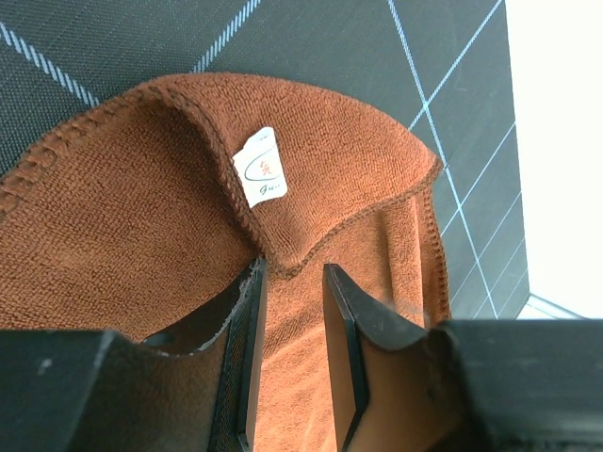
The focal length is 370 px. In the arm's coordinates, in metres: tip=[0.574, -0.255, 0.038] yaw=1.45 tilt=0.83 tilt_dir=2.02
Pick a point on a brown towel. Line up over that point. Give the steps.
Brown towel: pixel (128, 223)
Going straight down, the gripper lands at: (279, 264)
Gap right in the picture ≈ -0.054 m
Gap up in the picture ≈ 0.035 m
Picture right, in the arm's axes = (cos(yaw), sin(yaw)) = (cos(1.45), sin(1.45)) = (0.121, 0.993)
Picture up, in the arm's axes = (-sin(yaw), cos(yaw)) = (-0.993, 0.121)
Move = gap right * picture right + gap up * picture up = -0.054 * (0.121, 0.993) + 0.035 * (-0.993, 0.121) = (-0.041, -0.049) m
Goal = tip + move = (0.574, -0.255) + (-0.041, -0.049) = (0.533, -0.304) m
Distance to move = sqrt((-0.041)^2 + (-0.049)^2) = 0.064 m
Already lined up (within 0.02 m)? 0.064 >= 0.02, so no
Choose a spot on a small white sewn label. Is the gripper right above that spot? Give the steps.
Small white sewn label: pixel (258, 165)
Going straight down, the gripper lands at: (279, 264)
Gap right in the picture ≈ -0.012 m
Gap up in the picture ≈ 0.046 m
Picture right, in the arm's axes = (cos(yaw), sin(yaw)) = (cos(1.45), sin(1.45)) = (0.121, 0.993)
Picture up, in the arm's axes = (-sin(yaw), cos(yaw)) = (-0.993, 0.121)
Move = gap right * picture right + gap up * picture up = -0.012 * (0.121, 0.993) + 0.046 * (-0.993, 0.121) = (-0.047, -0.006) m
Goal = tip + move = (0.574, -0.255) + (-0.047, -0.006) = (0.527, -0.261) m
Distance to move = sqrt((-0.047)^2 + (-0.006)^2) = 0.047 m
Lined up (within 0.02 m)? 0.047 >= 0.02, so no
